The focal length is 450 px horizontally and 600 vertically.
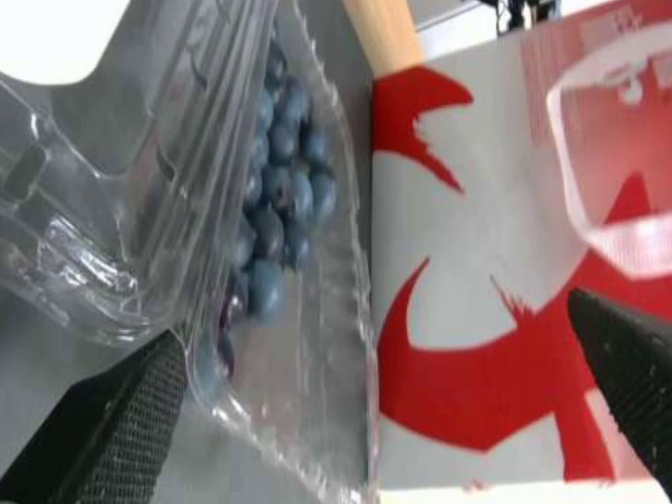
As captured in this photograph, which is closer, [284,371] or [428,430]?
[284,371]

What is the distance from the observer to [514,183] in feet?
1.078

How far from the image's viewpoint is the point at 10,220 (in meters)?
0.121

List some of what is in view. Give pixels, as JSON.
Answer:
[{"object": "clear lid", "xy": [32, 126]}]

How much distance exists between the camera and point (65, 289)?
0.133 metres

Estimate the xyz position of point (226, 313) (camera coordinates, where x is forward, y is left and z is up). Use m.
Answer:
(0.187, 0.045, -0.019)

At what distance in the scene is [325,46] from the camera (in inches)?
14.10

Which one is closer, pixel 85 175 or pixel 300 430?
pixel 85 175

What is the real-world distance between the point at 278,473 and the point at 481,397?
15.0cm

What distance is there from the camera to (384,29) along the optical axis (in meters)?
0.538

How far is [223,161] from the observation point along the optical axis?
7.85 inches

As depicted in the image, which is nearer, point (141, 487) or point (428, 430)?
point (141, 487)

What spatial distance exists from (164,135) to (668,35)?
0.984 ft

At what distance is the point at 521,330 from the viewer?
0.297 metres

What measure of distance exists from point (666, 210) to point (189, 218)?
0.276 m

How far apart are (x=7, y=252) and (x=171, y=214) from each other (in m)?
0.060

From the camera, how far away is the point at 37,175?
0.129m

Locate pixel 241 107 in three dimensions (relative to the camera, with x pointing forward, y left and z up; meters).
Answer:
(0.215, 0.044, 0.051)
